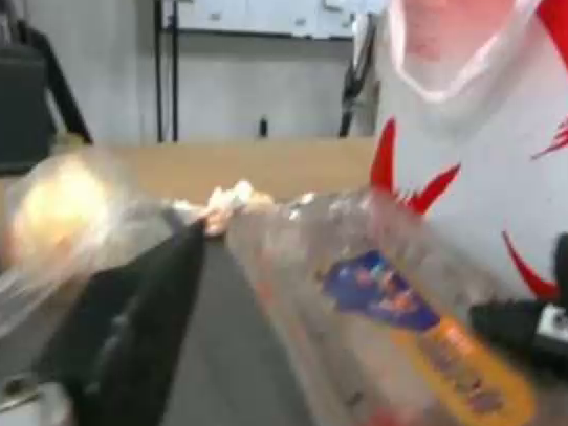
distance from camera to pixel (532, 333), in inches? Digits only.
8.1
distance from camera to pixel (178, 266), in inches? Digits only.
4.5
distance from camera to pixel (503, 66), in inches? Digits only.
12.0
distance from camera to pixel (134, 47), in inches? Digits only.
111.1
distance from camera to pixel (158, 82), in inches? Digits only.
106.6
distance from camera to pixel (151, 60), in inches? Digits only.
112.9
